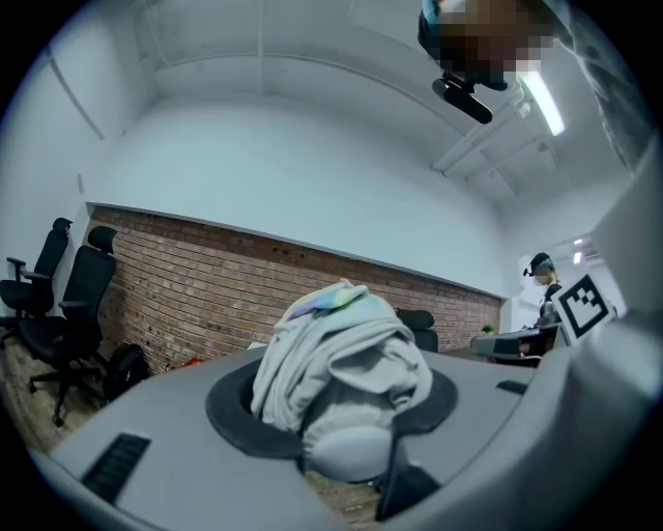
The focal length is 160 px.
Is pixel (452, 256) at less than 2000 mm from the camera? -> yes
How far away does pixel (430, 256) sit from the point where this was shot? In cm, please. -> ~126.8 cm
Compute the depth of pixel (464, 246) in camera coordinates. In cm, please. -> ~147.7 cm
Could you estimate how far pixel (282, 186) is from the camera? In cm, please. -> ~102.8 cm
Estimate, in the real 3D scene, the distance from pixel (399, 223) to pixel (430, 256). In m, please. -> ~0.417 m
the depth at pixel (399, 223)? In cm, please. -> ~123.6 cm
